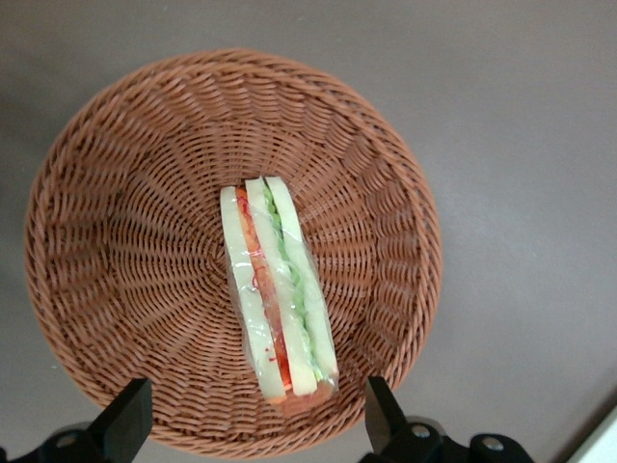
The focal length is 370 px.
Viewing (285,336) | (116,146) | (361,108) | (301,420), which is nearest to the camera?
(285,336)

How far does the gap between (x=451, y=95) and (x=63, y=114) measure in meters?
0.31

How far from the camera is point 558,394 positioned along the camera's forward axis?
0.34m

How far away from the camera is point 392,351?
272mm

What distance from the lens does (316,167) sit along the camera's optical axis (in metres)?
0.29

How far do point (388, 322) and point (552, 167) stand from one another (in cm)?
18.5

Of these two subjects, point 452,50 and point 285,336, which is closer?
point 285,336

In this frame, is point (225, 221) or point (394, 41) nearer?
point (225, 221)

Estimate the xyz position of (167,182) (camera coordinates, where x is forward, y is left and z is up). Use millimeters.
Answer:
(290, 112, 42)

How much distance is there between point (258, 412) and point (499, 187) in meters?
0.27

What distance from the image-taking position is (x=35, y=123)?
29.8 cm

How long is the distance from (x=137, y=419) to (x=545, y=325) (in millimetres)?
328

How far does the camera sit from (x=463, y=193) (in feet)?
1.00

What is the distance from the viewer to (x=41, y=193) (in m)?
0.25

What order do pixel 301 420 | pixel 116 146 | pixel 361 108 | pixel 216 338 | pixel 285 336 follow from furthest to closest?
1. pixel 216 338
2. pixel 301 420
3. pixel 116 146
4. pixel 361 108
5. pixel 285 336

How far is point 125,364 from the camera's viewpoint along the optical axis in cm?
29.5

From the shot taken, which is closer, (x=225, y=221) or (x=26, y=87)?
(x=225, y=221)

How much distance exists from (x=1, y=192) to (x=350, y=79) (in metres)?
0.30

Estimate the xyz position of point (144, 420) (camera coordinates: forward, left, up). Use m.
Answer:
(0.147, 0.066, -0.073)

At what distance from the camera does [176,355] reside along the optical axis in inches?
12.35

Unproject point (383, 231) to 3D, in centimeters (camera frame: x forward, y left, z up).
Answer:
(29.1, -5.6, 0.3)

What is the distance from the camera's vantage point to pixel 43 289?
261 mm
